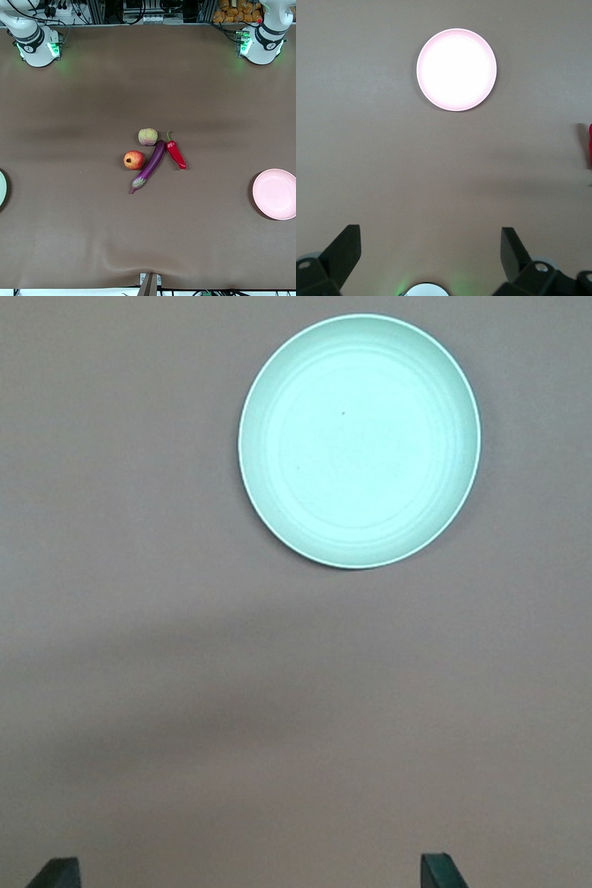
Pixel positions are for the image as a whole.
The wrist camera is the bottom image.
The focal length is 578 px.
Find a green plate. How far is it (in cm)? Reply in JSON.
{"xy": [358, 440], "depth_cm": 55.0}
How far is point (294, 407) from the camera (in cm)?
54.3
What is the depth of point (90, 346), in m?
0.53
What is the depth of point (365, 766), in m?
0.63
